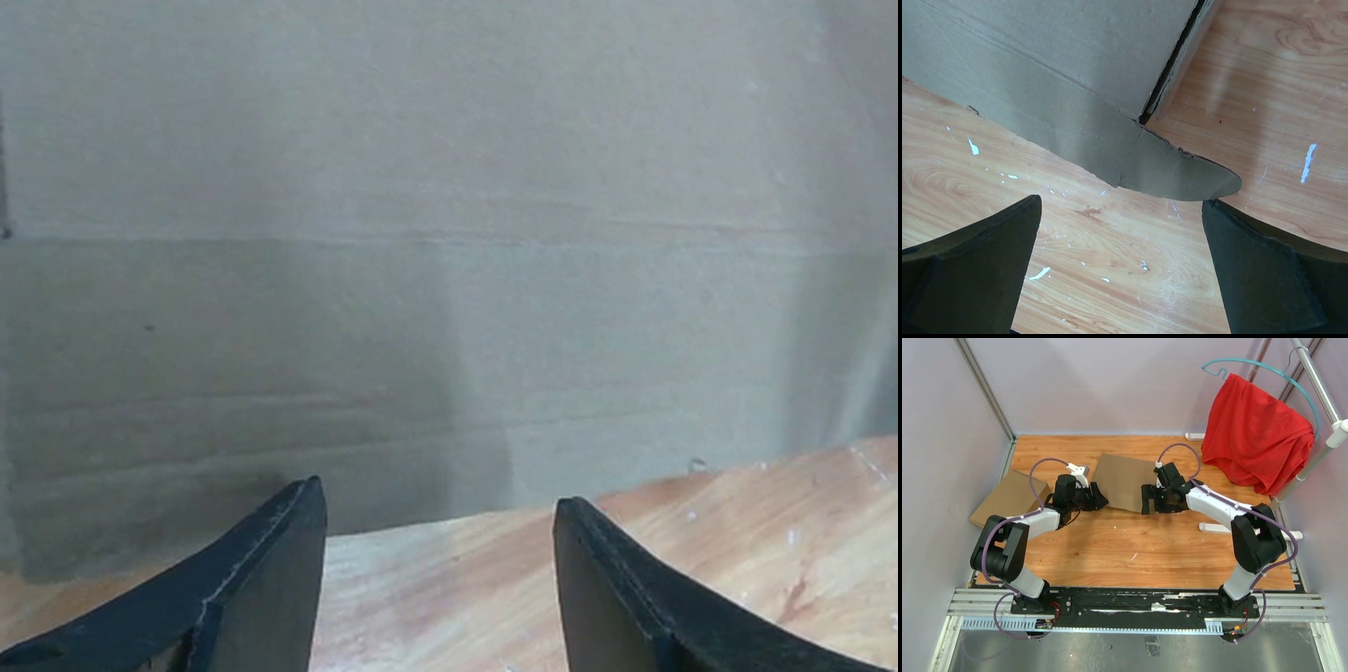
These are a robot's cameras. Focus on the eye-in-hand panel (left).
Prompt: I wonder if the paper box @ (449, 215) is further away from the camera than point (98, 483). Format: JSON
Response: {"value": true}

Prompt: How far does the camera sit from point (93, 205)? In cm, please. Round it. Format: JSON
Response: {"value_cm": 18}

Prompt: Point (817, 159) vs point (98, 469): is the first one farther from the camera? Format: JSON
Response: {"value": true}

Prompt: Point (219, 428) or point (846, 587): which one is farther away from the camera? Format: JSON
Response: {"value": "point (846, 587)"}

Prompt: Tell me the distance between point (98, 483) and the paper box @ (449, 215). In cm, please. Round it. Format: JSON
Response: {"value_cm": 11}

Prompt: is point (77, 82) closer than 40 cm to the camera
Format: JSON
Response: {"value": true}

